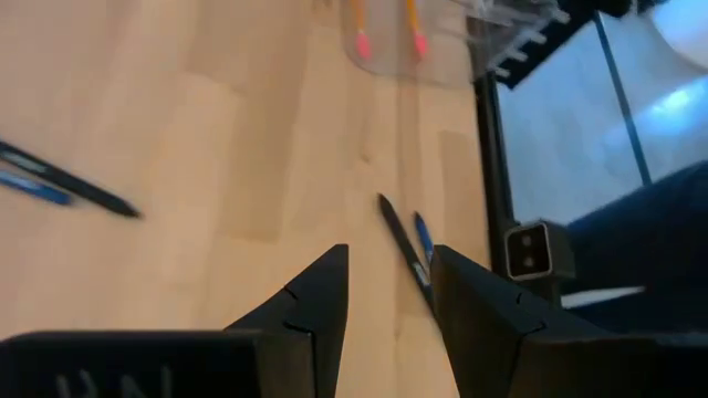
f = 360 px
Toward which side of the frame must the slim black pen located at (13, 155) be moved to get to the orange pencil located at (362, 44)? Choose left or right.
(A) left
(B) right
B
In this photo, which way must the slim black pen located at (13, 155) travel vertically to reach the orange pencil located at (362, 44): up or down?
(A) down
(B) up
B
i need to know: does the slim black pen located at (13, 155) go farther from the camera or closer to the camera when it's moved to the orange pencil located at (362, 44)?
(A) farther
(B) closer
A
